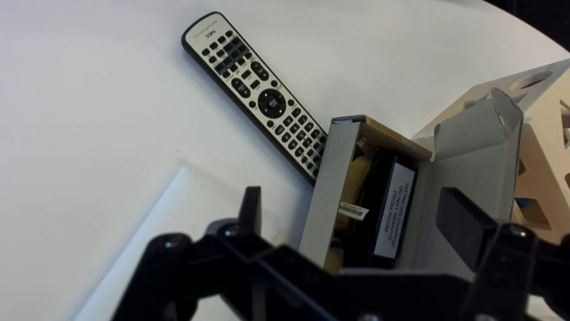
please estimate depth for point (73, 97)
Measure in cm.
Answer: 27.7 centimeters
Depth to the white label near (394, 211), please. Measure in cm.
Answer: 35.5 centimeters
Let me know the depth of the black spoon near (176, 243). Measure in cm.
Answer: Black spoon not visible
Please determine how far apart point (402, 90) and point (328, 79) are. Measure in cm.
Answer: 10.4 centimeters
